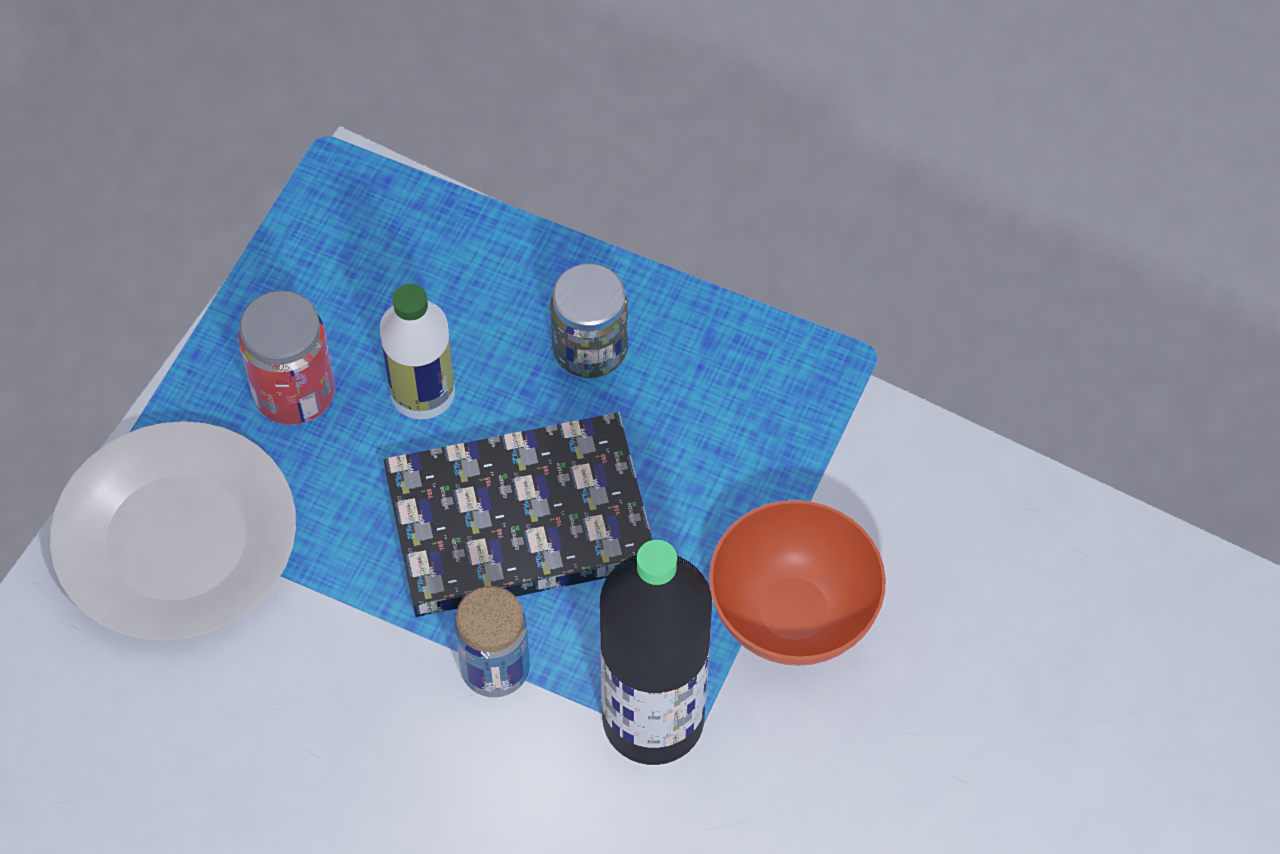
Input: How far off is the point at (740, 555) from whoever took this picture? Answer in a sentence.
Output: The point at (740, 555) appears at a camera distance of 2.28 meters.
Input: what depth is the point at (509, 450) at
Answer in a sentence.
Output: The estimated depth of the point at (509, 450) from the camera is 2.33 meters.
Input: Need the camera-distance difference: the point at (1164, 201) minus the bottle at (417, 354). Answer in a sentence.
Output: How much farther the point at (1164, 201) is than the bottle at (417, 354) from the camera: 0.97 meters.
